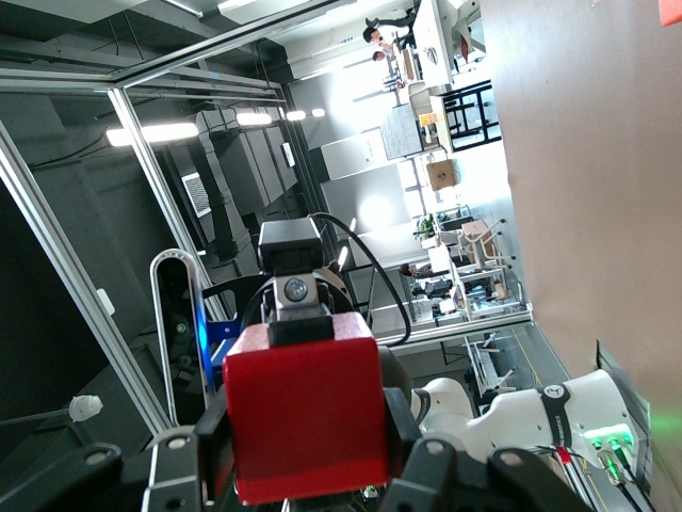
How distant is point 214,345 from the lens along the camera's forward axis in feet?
1.009

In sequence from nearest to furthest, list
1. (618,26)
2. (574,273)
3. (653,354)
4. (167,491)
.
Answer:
(167,491) < (618,26) < (653,354) < (574,273)

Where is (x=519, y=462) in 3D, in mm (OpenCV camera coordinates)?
(45, 52, 104)

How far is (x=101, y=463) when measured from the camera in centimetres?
10.5

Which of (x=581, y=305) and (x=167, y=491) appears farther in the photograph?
(x=581, y=305)

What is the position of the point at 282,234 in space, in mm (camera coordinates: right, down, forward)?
(-27, -10, 182)

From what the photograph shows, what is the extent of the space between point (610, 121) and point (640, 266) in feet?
0.725

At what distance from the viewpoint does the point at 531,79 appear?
2.970 feet

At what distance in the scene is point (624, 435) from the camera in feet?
2.461

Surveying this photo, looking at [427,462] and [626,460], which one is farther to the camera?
[626,460]

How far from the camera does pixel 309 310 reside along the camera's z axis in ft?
0.516

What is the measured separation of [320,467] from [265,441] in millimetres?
20

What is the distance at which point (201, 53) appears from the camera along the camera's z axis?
1293 mm

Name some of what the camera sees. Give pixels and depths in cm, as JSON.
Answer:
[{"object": "block", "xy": [304, 416], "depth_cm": 13.3}]

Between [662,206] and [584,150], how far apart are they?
23.0 cm

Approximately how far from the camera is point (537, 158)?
3.273 ft

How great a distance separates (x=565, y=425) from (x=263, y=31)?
128.7 centimetres

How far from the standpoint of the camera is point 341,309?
0.794 ft
